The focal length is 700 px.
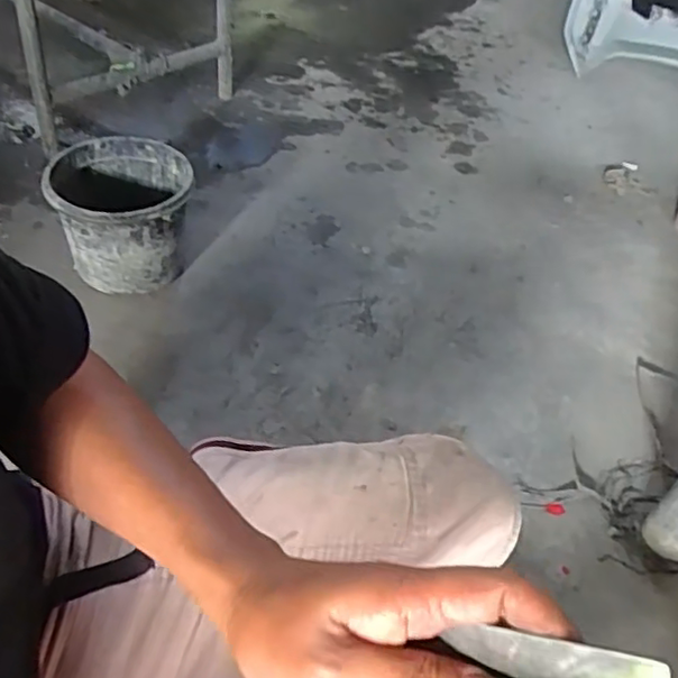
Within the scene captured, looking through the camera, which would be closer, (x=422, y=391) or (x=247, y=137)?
(x=422, y=391)

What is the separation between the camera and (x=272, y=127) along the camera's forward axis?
1.658 m

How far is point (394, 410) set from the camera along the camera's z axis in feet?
3.592

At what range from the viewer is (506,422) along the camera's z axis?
3.607 feet

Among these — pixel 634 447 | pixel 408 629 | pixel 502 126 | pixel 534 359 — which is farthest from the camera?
pixel 502 126

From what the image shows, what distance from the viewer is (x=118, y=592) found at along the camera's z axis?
1.652 feet

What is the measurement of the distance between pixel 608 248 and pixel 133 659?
123.9 cm

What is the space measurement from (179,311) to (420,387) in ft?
1.381

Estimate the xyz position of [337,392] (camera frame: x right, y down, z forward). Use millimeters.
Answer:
(-3, 84, 1102)

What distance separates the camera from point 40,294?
1.447 feet

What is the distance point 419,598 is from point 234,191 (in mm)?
1265

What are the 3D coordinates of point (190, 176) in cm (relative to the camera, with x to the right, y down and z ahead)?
(-24.4, -26.6, 114.1)

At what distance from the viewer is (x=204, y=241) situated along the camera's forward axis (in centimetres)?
131.2

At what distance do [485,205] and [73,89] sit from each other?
0.896 metres

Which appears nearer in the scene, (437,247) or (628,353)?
(628,353)

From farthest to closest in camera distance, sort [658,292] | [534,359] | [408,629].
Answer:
[658,292] → [534,359] → [408,629]

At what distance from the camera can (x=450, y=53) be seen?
82.24 inches

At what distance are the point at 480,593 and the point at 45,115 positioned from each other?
1342 mm

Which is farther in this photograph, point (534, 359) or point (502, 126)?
point (502, 126)

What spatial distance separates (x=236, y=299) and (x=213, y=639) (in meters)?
0.774

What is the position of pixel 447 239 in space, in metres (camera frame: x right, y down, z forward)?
(0.219, -0.201, 1.406)

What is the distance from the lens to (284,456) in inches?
23.73

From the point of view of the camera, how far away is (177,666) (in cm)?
48.5
